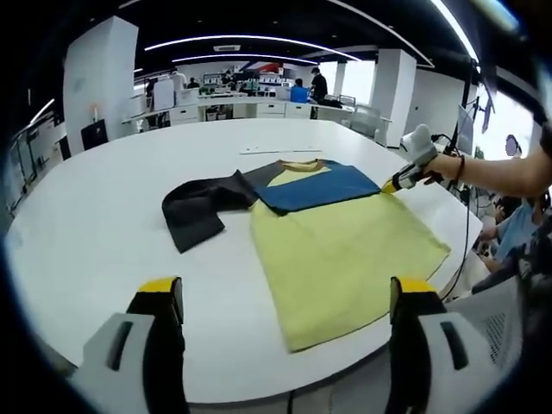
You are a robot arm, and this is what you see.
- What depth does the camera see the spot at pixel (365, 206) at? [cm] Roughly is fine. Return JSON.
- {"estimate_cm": 38}
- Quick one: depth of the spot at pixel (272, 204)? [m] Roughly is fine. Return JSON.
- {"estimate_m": 0.35}
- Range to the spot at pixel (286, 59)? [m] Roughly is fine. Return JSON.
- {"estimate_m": 5.44}
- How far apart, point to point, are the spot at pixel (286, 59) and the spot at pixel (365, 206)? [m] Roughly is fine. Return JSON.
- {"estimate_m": 7.49}
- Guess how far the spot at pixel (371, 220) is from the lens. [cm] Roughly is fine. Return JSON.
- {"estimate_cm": 34}
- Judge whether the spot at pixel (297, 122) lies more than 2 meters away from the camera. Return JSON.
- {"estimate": false}
